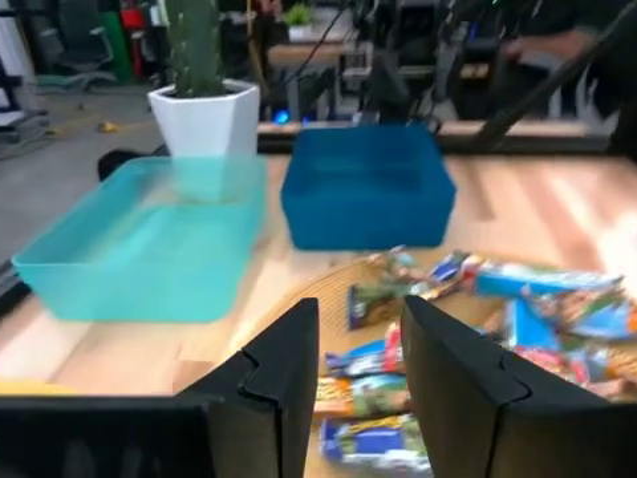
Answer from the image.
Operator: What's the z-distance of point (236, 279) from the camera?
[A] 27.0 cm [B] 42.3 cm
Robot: B
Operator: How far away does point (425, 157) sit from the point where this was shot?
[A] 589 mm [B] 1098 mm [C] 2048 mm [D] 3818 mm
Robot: A
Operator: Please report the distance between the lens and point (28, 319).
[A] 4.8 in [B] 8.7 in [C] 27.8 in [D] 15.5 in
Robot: D
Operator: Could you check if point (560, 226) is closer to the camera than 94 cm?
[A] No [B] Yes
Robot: B
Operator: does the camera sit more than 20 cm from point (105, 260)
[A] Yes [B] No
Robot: A
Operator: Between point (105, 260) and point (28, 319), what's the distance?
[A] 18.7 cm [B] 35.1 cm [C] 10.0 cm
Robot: C
